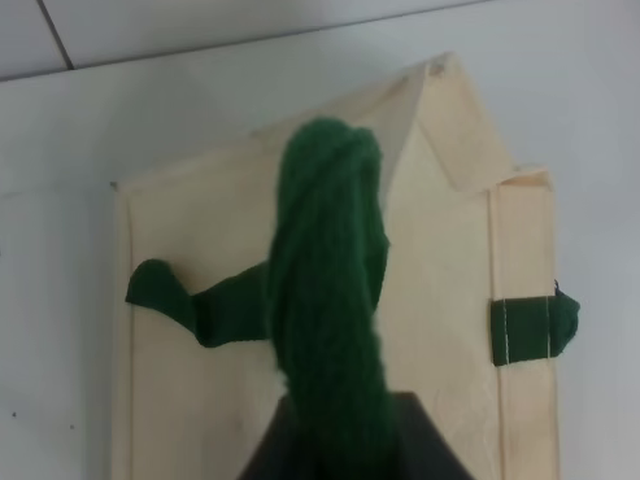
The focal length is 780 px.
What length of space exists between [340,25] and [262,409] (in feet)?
0.841

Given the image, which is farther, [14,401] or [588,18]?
[588,18]

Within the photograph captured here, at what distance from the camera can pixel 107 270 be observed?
0.467m

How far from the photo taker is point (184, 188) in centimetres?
47.4

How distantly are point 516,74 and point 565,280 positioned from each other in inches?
5.57

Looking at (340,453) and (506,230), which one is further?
(506,230)

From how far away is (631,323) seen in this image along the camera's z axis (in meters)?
0.485

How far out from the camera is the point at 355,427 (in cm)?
9.9

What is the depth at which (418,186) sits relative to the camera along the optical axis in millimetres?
468

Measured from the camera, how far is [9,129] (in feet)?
1.604

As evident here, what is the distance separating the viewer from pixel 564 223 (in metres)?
0.499

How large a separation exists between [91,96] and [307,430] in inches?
17.11

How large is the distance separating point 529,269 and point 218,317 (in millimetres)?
188

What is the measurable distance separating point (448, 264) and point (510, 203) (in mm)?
59

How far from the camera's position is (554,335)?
0.471 m

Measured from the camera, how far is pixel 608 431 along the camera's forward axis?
46.7 cm

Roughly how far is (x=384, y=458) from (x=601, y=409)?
410 mm

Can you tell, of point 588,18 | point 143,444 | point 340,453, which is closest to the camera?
point 340,453

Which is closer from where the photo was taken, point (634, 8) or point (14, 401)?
point (14, 401)

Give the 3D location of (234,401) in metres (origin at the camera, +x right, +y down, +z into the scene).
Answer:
(-0.048, 0.090, 0.438)

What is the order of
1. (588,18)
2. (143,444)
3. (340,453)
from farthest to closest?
(588,18), (143,444), (340,453)

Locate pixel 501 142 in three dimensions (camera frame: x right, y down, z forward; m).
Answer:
(0.113, -0.061, 0.490)

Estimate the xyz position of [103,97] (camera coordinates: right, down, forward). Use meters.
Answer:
(-0.136, -0.089, 0.499)
